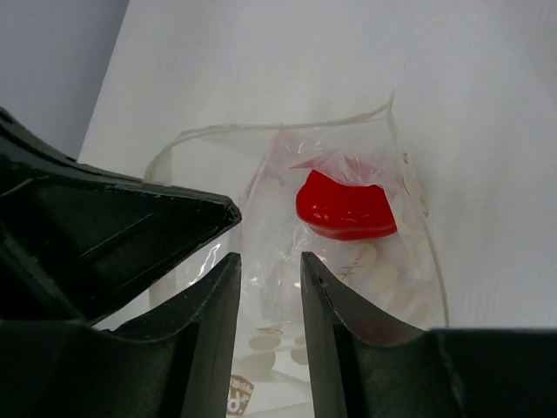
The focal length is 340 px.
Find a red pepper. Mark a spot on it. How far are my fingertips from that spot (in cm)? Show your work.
Where the fingertips would meet: pixel (269, 258), depth ≈ 14.9 cm
Red pepper: pixel (341, 212), depth ≈ 31.2 cm
Forward = object depth − fingertip depth = 31.2 − 14.9 = 16.3 cm
Right of the fingertips ≈ 6.1 cm
Down from the fingertips ≈ -1.9 cm
Straight-line distance = √(forward² + right² + down²) = √(16.3² + 6.1² + (-1.9)²) = 17.5 cm
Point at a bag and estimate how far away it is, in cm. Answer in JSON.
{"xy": [258, 165], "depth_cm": 44.0}
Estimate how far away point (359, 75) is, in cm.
39.4
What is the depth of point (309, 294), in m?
0.115
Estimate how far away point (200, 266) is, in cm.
44.8
